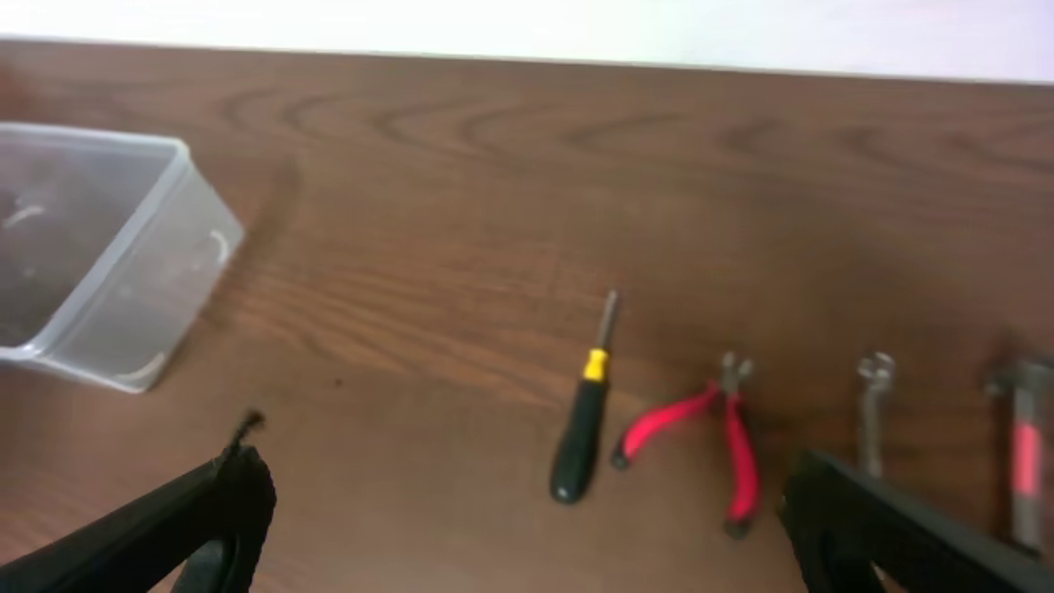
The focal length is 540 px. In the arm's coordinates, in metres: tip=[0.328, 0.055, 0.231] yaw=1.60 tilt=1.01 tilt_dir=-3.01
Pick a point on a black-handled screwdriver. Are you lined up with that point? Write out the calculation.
Black-handled screwdriver: pixel (580, 432)
Going straight down, the gripper lands at: (594, 592)
Offset right in the image: about -0.003 m
Offset up in the image: about 0.083 m
Image right, in the arm's axes = (cos(yaw), sin(yaw)) = (cos(1.60), sin(1.60)) = (-0.029, 1.000)
Image up, in the arm's axes = (-sin(yaw), cos(yaw)) = (-1.000, -0.029)
Move = offset right * image right + offset up * image up = -0.003 * (-0.029, 1.000) + 0.083 * (-1.000, -0.029) = (-0.083, -0.005) m
Goal = tip + move = (0.328, 0.055) + (-0.083, -0.005) = (0.245, 0.050) m
Distance to move = sqrt((-0.083)^2 + (-0.005)^2) = 0.083 m
Lined up (within 0.02 m)? 0.083 >= 0.02, so no
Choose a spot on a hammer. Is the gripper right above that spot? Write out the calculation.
Hammer: pixel (1025, 448)
Going straight down, the gripper lands at: (594, 592)
Offset right in the image: about 0.239 m
Offset up in the image: about 0.066 m
Image right, in the arm's axes = (cos(yaw), sin(yaw)) = (cos(1.60), sin(1.60)) = (-0.029, 1.000)
Image up, in the arm's axes = (-sin(yaw), cos(yaw)) = (-1.000, -0.029)
Move = offset right * image right + offset up * image up = 0.239 * (-0.029, 1.000) + 0.066 * (-1.000, -0.029) = (-0.073, 0.237) m
Goal = tip + move = (0.328, 0.055) + (-0.073, 0.237) = (0.255, 0.292) m
Distance to move = sqrt((-0.073)^2 + 0.237^2) = 0.248 m
Lined up (within 0.02 m)? 0.248 >= 0.02, so no
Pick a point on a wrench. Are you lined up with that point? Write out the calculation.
Wrench: pixel (873, 414)
Going straight down, the gripper lands at: (594, 592)
Offset right in the image: about 0.172 m
Offset up in the image: about 0.091 m
Image right, in the arm's axes = (cos(yaw), sin(yaw)) = (cos(1.60), sin(1.60)) = (-0.029, 1.000)
Image up, in the arm's axes = (-sin(yaw), cos(yaw)) = (-1.000, -0.029)
Move = offset right * image right + offset up * image up = 0.172 * (-0.029, 1.000) + 0.091 * (-1.000, -0.029) = (-0.096, 0.169) m
Goal = tip + move = (0.328, 0.055) + (-0.096, 0.169) = (0.232, 0.224) m
Distance to move = sqrt((-0.096)^2 + 0.169^2) = 0.194 m
Lined up (within 0.02 m)? 0.194 >= 0.02, so no
